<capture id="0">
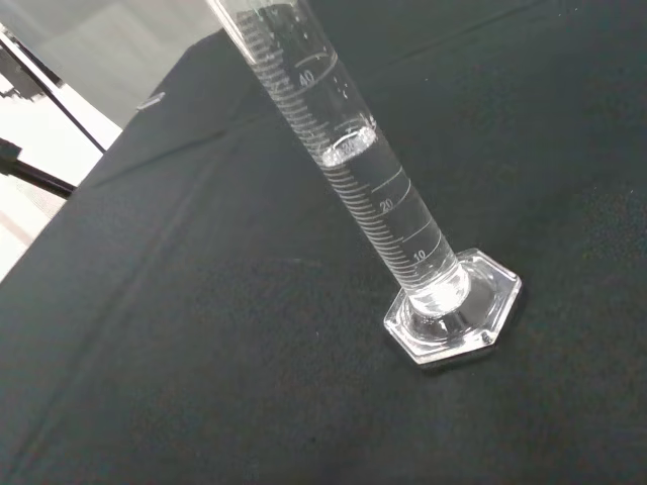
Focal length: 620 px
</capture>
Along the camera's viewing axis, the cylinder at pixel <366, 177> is 22 centimeters out.
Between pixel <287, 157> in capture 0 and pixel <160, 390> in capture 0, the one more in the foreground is pixel <160, 390> in capture 0.
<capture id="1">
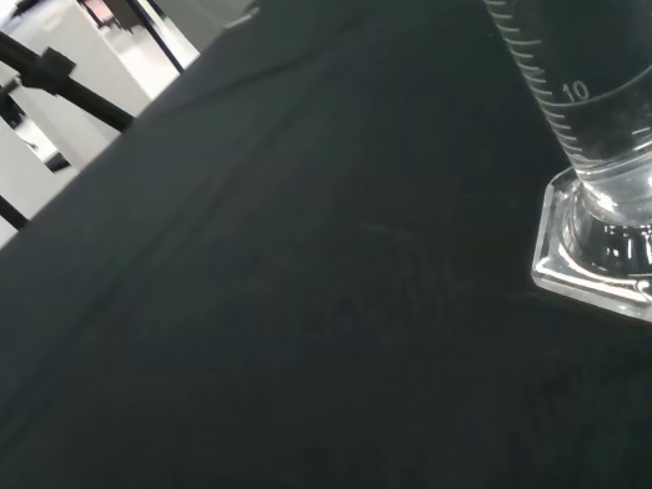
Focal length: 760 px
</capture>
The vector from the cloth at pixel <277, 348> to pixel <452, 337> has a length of 7 centimeters.
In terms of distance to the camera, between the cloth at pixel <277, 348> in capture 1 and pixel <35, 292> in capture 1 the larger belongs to pixel <35, 292> in capture 1.
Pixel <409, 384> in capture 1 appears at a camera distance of 23 centimeters.
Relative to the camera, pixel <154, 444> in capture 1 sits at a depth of 27 centimeters.
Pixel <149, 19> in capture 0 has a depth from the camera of 188 centimeters.
